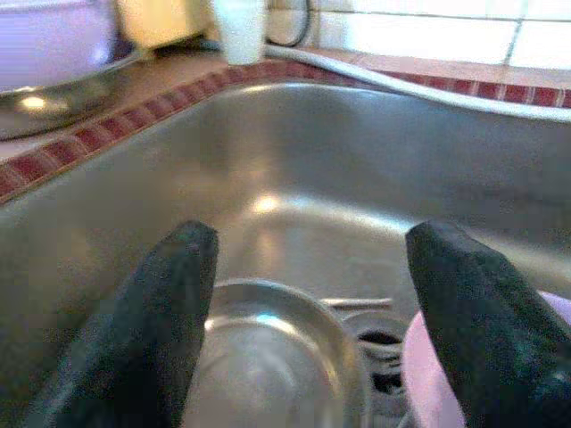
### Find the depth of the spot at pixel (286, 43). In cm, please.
38.3

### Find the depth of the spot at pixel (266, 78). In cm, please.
33.0

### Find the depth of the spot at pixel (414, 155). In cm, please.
31.3

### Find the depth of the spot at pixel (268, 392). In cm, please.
25.2

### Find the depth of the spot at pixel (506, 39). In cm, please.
31.9

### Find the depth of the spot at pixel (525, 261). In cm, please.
31.3

